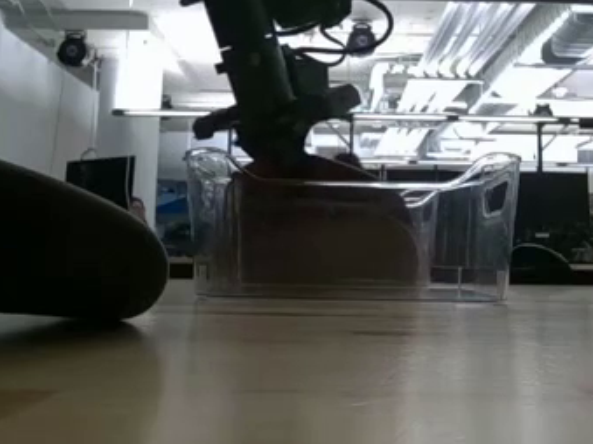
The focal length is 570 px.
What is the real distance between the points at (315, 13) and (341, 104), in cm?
11.0
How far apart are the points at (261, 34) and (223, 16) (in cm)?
3.7
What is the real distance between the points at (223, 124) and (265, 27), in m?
0.128
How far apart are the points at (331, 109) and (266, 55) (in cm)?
8.8
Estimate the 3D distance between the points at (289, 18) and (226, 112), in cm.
11.5
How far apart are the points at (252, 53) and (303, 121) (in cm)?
7.9
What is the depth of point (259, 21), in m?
0.515
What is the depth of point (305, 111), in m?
0.493
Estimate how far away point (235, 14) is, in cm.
50.6
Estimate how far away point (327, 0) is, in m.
0.544
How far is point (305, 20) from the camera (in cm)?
54.9
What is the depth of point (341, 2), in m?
0.555
